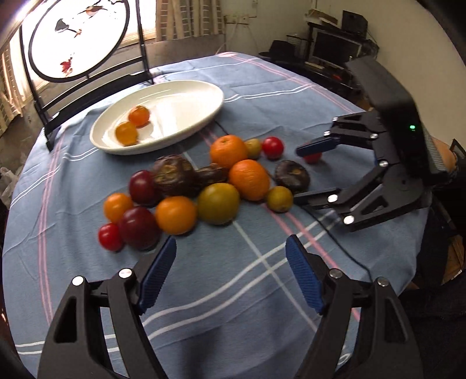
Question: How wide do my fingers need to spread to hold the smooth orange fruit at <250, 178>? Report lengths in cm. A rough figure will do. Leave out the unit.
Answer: 4

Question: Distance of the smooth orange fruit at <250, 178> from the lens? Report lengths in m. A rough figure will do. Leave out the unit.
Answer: 0.17

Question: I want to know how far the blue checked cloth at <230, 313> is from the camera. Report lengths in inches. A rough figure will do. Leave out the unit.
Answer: 5

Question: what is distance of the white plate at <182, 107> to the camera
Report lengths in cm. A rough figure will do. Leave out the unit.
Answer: 32

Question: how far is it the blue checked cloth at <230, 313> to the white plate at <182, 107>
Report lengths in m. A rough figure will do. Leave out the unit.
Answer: 0.34

